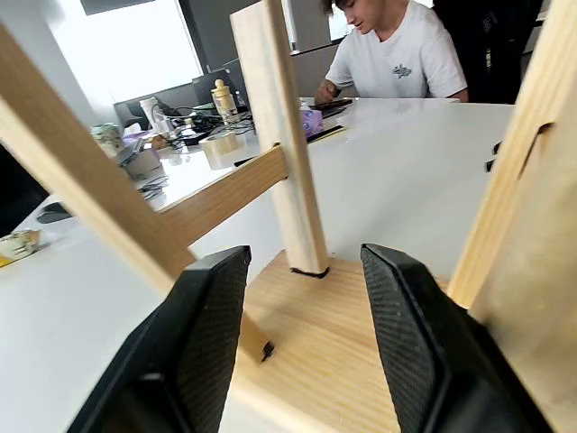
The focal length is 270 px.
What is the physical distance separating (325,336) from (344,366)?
0.03m

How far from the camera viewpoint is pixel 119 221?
0.391ft

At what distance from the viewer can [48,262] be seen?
1.530ft

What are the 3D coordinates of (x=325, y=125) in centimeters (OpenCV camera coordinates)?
(8.3, -33.1, 83.7)

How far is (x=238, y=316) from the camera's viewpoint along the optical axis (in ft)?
0.29

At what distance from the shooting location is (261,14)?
0.16m

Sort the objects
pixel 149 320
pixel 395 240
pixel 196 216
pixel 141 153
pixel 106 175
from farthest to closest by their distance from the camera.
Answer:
pixel 141 153 > pixel 395 240 > pixel 196 216 > pixel 106 175 > pixel 149 320

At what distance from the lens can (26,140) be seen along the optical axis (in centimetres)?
9.9

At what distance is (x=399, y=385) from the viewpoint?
68 millimetres

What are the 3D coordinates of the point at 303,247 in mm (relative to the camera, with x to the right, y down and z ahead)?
(5, 12, 239)

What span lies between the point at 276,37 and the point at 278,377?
0.696 feet

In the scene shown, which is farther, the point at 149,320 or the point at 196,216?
the point at 196,216

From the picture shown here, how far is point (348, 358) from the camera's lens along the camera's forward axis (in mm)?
181

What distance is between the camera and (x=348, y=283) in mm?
239

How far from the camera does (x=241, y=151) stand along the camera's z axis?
83.7cm

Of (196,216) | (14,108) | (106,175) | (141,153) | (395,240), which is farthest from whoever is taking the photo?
(141,153)

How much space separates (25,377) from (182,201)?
0.908 ft

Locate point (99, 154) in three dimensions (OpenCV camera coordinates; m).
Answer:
(-0.083, -0.033, 0.114)

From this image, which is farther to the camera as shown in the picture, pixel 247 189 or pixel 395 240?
pixel 395 240

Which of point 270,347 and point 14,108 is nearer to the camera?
point 14,108

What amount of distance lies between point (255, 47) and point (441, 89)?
0.96m

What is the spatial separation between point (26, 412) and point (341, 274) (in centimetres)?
29.3

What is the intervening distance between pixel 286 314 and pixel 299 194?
9.8 cm
